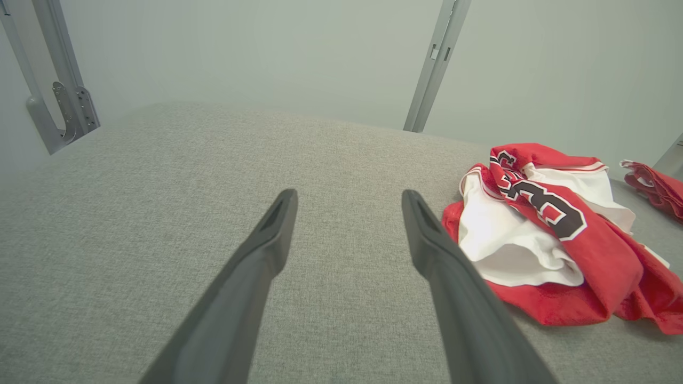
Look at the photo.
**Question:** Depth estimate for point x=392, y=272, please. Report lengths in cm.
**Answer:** 21.8 cm.

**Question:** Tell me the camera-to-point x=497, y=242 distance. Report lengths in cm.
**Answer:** 22.3 cm.

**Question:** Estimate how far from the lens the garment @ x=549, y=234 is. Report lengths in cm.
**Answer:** 22.6 cm.

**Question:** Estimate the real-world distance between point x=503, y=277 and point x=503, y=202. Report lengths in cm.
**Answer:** 8.2 cm.

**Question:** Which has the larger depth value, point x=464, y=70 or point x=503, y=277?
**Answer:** Point x=464, y=70.

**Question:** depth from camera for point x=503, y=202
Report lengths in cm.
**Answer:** 26.9 cm.

